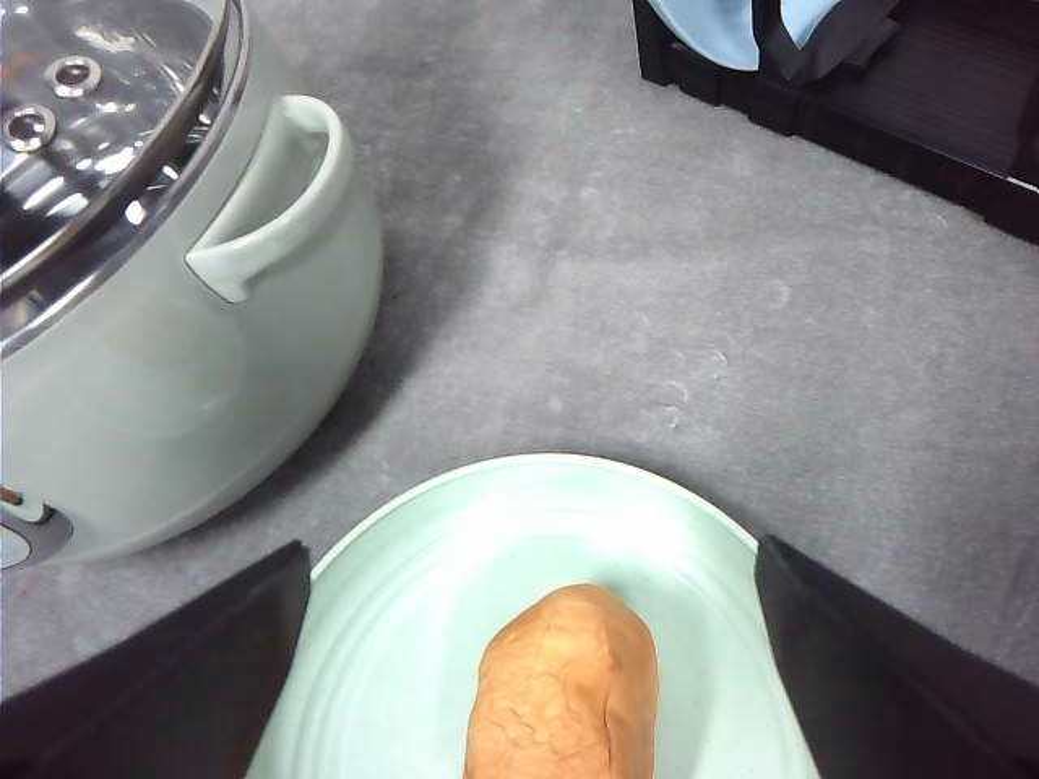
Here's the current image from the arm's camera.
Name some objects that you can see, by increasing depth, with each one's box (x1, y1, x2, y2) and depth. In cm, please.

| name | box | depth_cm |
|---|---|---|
| brown bread roll | [464, 584, 657, 779] | 20.1 |
| light green plate | [248, 454, 818, 779] | 27.5 |
| black plastic tray | [633, 0, 1039, 243] | 33.3 |

